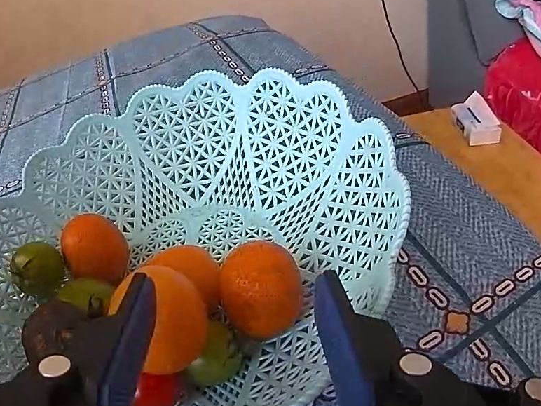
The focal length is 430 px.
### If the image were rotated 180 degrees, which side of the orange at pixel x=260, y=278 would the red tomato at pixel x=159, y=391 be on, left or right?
Right.

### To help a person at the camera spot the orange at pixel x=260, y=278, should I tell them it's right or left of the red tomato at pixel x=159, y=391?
Right.

